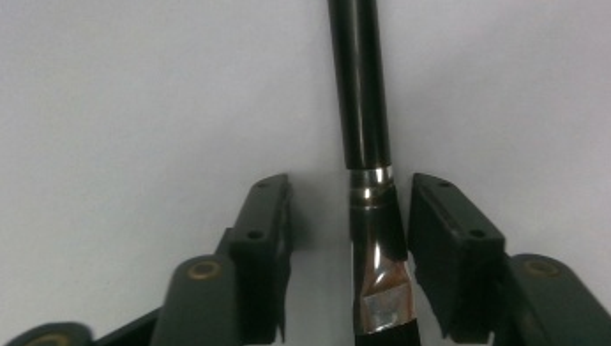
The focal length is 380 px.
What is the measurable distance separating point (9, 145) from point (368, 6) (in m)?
0.101

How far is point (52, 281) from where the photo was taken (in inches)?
4.37

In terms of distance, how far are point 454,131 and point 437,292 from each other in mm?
46

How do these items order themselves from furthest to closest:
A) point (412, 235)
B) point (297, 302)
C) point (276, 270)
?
point (297, 302), point (412, 235), point (276, 270)

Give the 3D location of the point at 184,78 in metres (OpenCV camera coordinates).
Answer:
(-0.032, -0.025, 0.102)

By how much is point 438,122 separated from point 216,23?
0.064 m

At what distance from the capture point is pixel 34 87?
10.3cm

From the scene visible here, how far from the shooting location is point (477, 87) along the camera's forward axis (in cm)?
10.1

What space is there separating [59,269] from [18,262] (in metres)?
0.012

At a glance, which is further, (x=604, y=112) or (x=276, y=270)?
(x=604, y=112)

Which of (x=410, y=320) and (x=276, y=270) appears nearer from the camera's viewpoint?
(x=276, y=270)

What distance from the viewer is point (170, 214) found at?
0.107 meters

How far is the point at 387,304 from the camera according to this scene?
8.7 cm

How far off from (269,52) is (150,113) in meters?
0.036

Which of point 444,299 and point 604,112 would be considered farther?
point 604,112

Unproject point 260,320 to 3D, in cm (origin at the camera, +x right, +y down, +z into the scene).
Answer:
(-0.8, 2.6, 6.7)

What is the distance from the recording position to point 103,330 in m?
0.113

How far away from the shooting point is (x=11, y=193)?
0.353ft

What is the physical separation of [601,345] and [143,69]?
0.109m

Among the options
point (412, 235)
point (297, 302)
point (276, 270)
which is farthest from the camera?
point (297, 302)

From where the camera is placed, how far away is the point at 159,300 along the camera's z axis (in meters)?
0.111

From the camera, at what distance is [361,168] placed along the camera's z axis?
0.084 metres

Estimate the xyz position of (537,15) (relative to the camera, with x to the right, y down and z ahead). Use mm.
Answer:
(60, -41, 98)
